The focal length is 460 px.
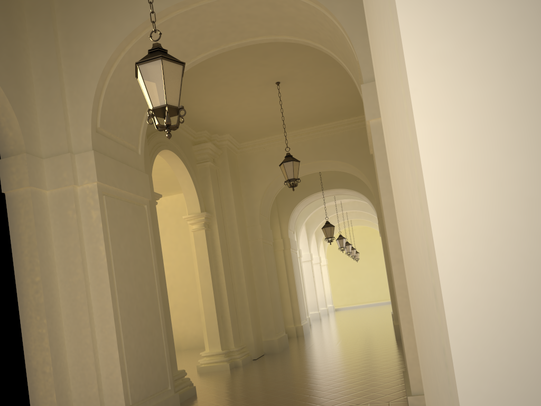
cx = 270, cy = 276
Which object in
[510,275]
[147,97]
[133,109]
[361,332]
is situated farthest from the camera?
[361,332]

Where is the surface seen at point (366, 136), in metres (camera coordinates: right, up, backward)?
(2.83, 4.14, -13.68)

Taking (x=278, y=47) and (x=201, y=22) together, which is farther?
(x=278, y=47)

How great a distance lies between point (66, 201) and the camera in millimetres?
6163

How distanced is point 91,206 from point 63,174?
54 cm

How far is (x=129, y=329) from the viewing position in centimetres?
642

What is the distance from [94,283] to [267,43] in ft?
19.2

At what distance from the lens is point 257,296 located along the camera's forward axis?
47.4 ft

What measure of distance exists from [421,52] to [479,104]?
0.49 ft

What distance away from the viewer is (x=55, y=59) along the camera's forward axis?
20.4 feet

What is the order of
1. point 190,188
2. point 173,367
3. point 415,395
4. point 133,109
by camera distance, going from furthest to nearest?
point 190,188
point 173,367
point 133,109
point 415,395

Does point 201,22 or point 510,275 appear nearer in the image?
point 510,275

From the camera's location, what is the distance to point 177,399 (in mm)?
7354

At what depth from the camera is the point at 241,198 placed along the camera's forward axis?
14462mm

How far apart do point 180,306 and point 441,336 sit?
19.4 meters

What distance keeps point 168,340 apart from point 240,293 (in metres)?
5.19

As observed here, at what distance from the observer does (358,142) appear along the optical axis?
1373cm

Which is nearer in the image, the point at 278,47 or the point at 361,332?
the point at 278,47

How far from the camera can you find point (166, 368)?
7320 mm

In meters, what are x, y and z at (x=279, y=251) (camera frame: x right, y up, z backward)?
(0.35, 1.03, -18.80)

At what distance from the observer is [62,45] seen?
6315 millimetres

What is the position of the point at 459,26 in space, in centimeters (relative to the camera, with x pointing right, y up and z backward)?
(35, 47, -87)

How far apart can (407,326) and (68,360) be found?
171 inches
